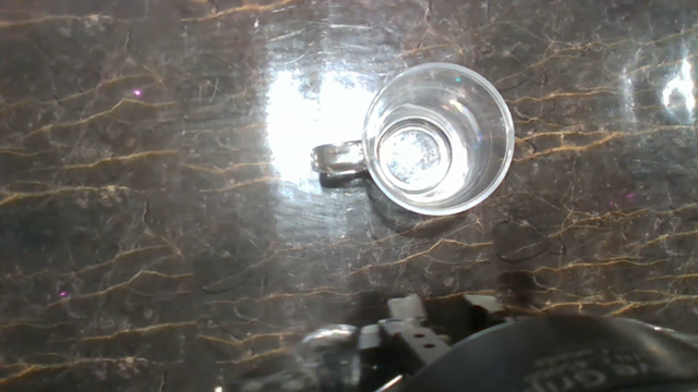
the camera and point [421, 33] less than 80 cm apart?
yes
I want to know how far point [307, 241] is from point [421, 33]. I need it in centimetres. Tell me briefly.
roughly 20.4 cm
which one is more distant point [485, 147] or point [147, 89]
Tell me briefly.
Point [147, 89] sits farther back.
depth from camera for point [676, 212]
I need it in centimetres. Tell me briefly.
Close to 42.7 cm.
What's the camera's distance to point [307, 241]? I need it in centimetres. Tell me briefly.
That's 42.4 cm.
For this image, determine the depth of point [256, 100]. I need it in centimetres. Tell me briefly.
Approximately 42.3 cm.
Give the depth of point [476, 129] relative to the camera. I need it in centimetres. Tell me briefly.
34.6 cm from the camera.
